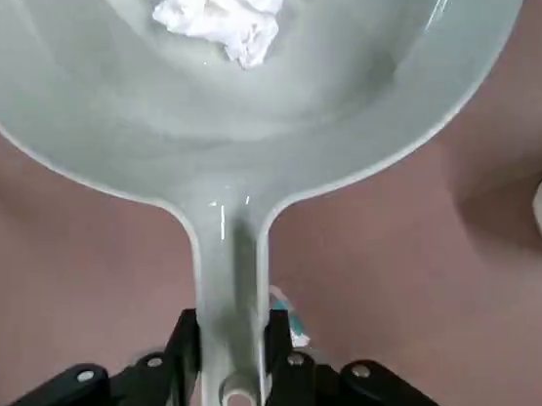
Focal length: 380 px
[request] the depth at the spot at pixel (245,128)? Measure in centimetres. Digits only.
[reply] 18.5
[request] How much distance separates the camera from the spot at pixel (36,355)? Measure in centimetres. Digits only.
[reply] 59.2
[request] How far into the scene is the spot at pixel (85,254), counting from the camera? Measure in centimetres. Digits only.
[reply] 56.2
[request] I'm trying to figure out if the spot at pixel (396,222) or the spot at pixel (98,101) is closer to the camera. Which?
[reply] spot at pixel (98,101)
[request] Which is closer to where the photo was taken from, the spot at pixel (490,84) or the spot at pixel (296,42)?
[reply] spot at pixel (296,42)
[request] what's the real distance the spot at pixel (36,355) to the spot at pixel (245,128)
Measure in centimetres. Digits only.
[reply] 61.3
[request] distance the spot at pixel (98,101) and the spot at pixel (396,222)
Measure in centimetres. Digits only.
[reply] 39.3
